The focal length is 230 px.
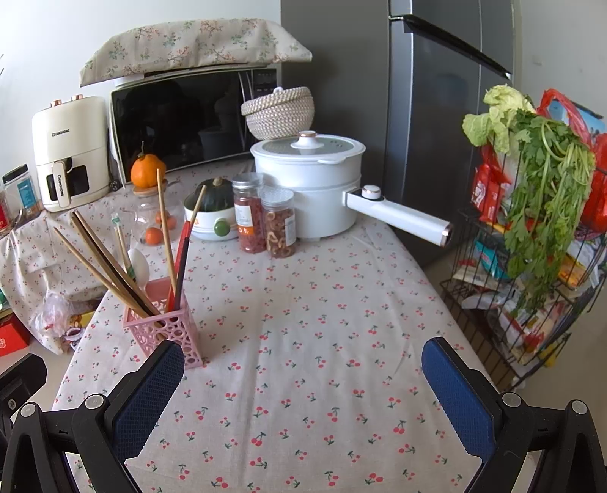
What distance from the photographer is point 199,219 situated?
0.54 metres

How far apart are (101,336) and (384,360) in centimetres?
42.4

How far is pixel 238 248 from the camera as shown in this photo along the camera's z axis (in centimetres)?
55.5

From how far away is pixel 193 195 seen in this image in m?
0.57

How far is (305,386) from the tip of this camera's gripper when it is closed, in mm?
212

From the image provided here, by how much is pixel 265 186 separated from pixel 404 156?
0.37 metres

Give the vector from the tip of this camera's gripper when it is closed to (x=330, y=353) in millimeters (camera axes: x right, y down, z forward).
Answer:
(31, 90, 218)

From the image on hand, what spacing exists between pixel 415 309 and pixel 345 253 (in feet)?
0.60

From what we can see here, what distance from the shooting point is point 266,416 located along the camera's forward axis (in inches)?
10.66

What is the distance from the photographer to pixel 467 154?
0.83 metres

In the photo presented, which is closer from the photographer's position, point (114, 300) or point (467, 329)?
point (114, 300)

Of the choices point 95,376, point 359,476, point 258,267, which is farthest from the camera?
point 258,267

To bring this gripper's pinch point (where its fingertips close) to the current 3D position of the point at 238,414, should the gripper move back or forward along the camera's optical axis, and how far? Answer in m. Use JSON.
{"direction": "forward", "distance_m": 0.142}

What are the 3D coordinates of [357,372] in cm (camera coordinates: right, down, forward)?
(6.5, 14.4, 31.9)

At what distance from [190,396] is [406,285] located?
370 millimetres

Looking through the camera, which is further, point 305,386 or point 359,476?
point 305,386

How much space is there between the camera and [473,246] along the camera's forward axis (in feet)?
1.75

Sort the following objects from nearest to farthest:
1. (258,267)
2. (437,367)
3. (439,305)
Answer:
(437,367)
(439,305)
(258,267)

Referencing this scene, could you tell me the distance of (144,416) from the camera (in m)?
0.07

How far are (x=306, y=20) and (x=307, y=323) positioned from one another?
0.94 metres

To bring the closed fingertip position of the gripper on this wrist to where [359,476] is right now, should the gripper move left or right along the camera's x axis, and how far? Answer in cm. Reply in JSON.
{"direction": "right", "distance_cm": 5.2}

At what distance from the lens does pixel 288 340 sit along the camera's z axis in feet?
1.20

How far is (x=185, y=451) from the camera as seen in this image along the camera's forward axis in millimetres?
225

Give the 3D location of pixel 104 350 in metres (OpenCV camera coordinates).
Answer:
(-0.302, 0.143, 0.327)

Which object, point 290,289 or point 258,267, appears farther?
point 258,267

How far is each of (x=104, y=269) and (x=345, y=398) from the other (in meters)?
0.32

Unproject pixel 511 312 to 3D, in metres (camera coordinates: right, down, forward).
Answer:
(0.315, 0.087, 0.337)
